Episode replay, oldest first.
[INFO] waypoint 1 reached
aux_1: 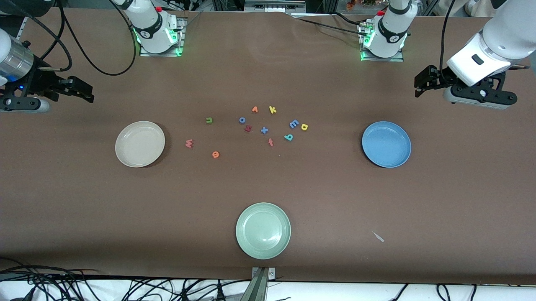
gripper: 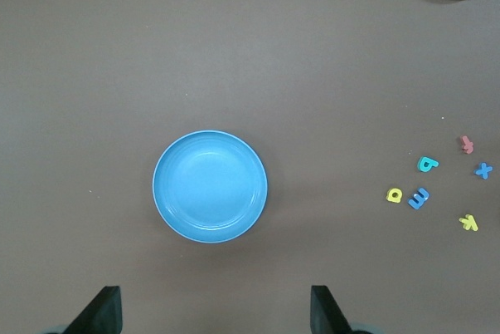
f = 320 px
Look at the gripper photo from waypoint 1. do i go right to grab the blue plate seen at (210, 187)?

no

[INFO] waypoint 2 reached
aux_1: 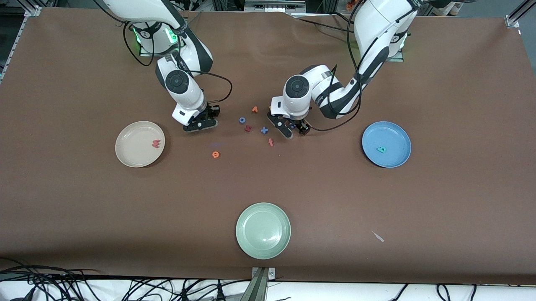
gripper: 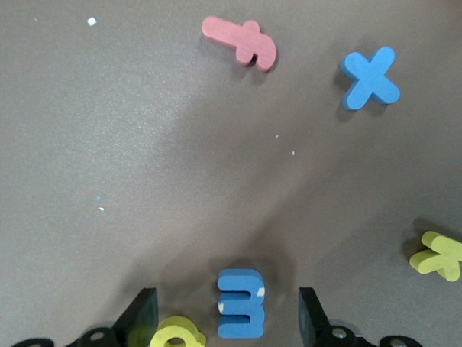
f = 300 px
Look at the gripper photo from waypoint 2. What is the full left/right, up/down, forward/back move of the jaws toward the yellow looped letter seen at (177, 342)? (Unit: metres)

left by 0.028 m / down by 0.022 m / back by 0.005 m

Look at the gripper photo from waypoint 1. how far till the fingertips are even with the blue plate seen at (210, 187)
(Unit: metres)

approx. 0.410 m

